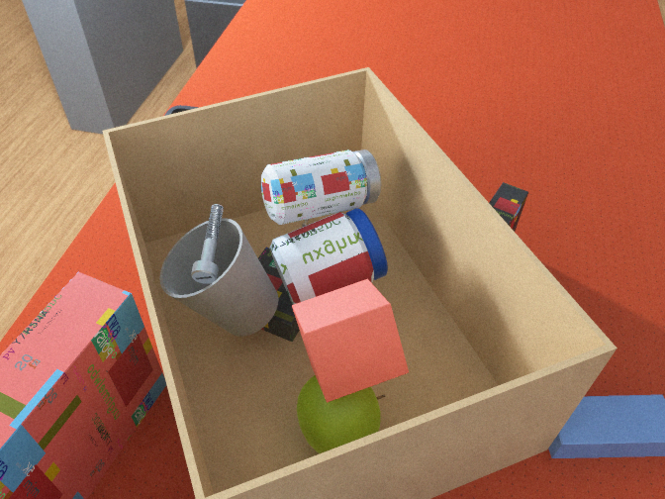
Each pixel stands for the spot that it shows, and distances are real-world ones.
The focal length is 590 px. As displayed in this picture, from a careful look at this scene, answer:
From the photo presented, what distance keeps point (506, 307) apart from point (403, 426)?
19.8 centimetres

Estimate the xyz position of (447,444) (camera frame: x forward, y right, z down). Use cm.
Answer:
(42.9, 8.3, 14.0)

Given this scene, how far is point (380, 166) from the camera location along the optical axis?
0.704m

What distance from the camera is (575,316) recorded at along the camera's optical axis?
17.54 inches

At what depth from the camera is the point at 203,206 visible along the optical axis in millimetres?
704

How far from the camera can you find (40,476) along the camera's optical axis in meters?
0.430

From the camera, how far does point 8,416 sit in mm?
395

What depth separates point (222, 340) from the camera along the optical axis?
2.019ft

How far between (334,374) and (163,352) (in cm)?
13.6

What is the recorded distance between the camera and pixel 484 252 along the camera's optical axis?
21.24 inches

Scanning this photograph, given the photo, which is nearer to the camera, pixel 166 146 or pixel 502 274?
pixel 502 274

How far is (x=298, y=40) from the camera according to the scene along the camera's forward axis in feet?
3.431

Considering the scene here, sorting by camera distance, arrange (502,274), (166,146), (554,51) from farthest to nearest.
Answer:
1. (554,51)
2. (166,146)
3. (502,274)

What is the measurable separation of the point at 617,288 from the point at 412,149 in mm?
283

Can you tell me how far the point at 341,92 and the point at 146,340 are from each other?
1.148ft

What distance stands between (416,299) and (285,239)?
6.99 inches

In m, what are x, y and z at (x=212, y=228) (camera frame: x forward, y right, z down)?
(0.535, -0.111, -0.020)

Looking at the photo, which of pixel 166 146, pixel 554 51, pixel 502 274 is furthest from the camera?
pixel 554 51

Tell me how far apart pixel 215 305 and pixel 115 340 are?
0.091m

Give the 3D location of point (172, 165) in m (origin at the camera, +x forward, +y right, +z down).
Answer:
(0.644, -0.179, -0.094)

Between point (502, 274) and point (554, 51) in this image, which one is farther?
point (554, 51)

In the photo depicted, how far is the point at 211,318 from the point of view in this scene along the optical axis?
21.30 inches
